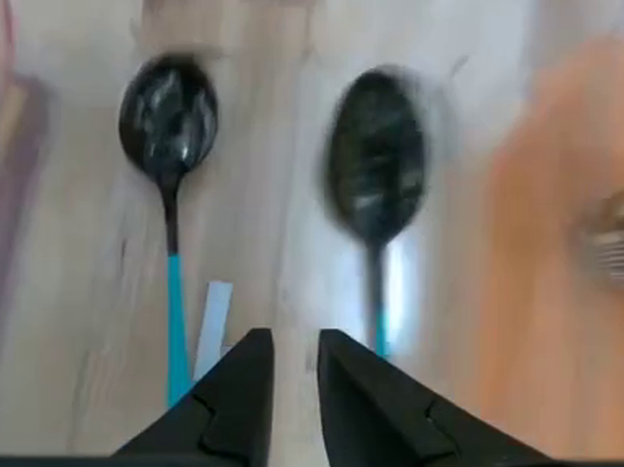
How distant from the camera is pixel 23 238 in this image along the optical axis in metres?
0.219

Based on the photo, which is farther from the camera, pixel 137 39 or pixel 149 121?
pixel 137 39

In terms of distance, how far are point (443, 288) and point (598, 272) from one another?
0.214 feet

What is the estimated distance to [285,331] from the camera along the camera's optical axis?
8.68 inches

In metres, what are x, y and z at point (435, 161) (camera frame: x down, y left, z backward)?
(-0.031, -0.053, -0.239)

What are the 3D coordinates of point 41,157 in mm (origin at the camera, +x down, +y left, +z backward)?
(-35, 122, -227)

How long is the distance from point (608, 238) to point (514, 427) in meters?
0.084

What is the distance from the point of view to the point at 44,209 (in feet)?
0.728

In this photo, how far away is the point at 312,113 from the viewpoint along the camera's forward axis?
23.9 centimetres

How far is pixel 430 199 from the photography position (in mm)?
236

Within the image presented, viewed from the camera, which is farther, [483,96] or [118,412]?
[483,96]

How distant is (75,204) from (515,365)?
7.83 inches

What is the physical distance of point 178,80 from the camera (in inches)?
8.83

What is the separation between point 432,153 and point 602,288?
0.090 metres

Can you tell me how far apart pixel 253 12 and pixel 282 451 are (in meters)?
0.195

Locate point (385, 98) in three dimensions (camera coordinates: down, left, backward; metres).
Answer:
(-0.052, -0.027, -0.211)

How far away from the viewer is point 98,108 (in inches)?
9.13

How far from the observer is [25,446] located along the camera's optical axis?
0.203 m

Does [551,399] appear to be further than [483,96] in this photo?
No

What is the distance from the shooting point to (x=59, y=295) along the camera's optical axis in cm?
21.5

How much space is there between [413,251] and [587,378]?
8.7 cm
